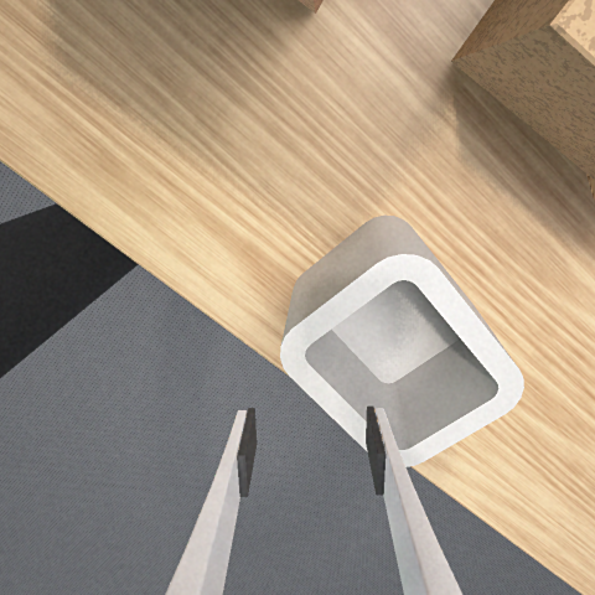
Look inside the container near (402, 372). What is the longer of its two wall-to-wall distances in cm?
6.0

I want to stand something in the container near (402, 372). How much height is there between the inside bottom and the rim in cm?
4.5

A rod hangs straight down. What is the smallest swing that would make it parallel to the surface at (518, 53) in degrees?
0

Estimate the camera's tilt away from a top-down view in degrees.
24

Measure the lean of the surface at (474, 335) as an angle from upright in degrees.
90

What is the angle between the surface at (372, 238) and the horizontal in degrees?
90

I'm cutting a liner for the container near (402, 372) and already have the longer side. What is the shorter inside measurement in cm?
4.8

